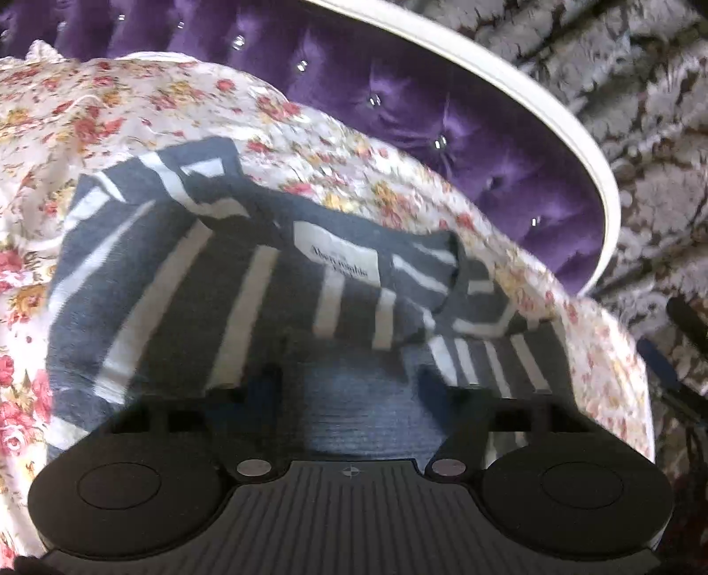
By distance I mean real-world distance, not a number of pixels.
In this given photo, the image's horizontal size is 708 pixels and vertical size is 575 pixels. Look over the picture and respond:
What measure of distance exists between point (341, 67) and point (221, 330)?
13.12 inches

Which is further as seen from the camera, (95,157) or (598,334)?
(598,334)

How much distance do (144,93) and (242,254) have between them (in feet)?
0.753

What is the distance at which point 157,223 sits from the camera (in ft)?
0.492

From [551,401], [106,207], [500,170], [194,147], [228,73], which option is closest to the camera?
[551,401]

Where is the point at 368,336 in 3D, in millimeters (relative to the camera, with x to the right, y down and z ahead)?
(10, 22, 180)

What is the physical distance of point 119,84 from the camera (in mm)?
218

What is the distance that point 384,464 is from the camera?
6.3 cm

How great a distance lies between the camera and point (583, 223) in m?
0.399

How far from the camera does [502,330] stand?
0.919 feet

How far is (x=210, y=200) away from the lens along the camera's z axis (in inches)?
7.69

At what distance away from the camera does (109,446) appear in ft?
0.188

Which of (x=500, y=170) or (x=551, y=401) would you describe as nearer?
(x=551, y=401)

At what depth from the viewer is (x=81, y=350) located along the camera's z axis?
9.7cm

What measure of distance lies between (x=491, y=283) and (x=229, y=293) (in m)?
0.255

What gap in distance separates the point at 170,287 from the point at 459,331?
0.670 feet

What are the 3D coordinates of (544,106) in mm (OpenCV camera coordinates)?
(252, -245, 321)

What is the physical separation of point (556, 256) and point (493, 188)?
0.553ft

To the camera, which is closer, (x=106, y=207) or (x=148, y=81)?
(x=106, y=207)

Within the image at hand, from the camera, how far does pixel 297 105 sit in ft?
1.107

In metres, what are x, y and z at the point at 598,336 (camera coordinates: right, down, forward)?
(0.424, 0.070, 0.445)

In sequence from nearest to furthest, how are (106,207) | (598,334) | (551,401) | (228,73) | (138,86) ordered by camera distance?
(551,401) < (106,207) < (138,86) < (228,73) < (598,334)

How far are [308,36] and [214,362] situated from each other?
371 mm
